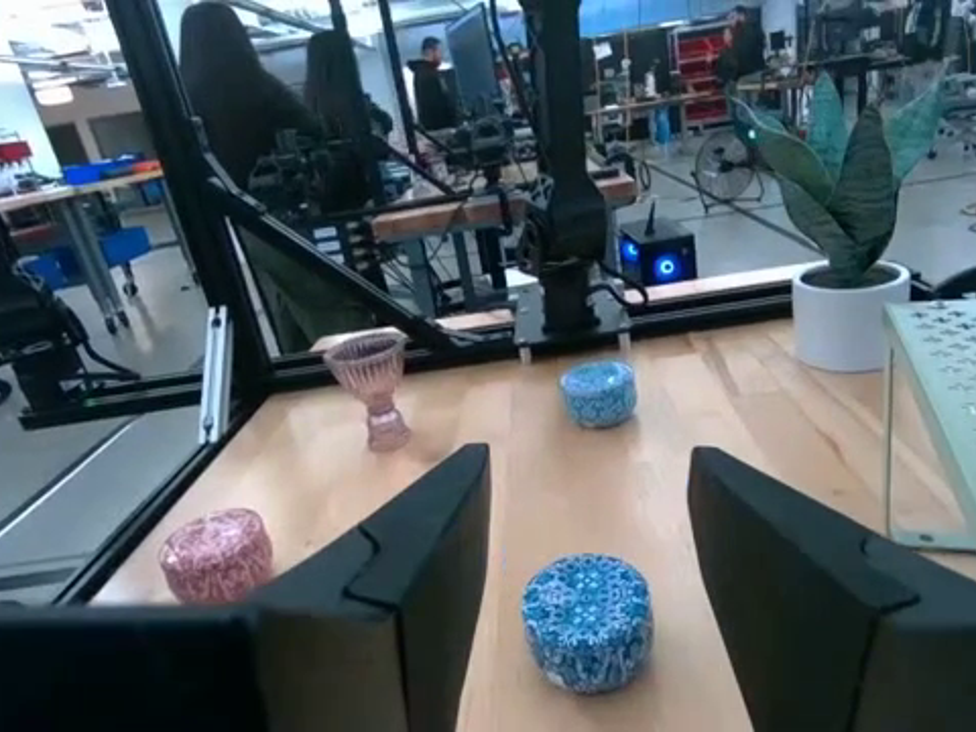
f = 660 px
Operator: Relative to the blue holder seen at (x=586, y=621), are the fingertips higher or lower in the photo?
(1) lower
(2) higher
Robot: (2)
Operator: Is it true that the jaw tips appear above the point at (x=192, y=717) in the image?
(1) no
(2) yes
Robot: (2)
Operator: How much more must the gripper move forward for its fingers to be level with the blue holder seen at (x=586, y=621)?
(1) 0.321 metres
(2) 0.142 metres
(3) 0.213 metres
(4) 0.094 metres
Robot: (2)
